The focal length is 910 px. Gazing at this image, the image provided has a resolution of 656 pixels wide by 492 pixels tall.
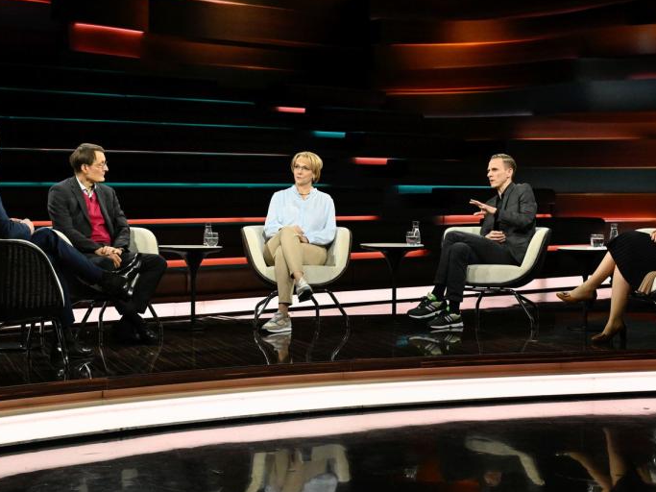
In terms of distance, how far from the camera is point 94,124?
7.54m

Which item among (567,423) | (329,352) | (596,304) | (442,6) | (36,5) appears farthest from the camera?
(442,6)

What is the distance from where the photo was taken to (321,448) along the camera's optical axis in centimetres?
334

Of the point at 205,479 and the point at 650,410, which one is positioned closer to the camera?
the point at 205,479

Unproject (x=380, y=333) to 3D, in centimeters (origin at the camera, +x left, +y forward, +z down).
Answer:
(-30, 511, 49)

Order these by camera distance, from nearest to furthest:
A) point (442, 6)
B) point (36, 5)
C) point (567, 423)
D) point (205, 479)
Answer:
point (205, 479) < point (567, 423) < point (36, 5) < point (442, 6)

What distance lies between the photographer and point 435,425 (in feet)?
12.2

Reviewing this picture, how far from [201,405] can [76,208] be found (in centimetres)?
148

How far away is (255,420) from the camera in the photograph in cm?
382

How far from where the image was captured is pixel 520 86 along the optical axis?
378 inches

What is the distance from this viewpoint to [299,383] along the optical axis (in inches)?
156

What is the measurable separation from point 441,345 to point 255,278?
2788 millimetres

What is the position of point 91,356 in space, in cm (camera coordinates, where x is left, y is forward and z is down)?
(112, 432, 52)

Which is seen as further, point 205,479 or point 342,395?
point 342,395

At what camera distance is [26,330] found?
5014 mm

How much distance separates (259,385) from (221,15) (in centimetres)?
608

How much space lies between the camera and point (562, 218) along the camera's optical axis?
28.0ft

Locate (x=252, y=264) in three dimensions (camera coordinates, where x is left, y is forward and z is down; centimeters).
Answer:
(44, 523, 11)

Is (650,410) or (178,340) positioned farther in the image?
(178,340)

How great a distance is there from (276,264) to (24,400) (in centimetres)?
194

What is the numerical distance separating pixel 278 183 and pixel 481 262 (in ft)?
9.92

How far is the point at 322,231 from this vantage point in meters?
5.31

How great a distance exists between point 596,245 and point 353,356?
2.13 meters
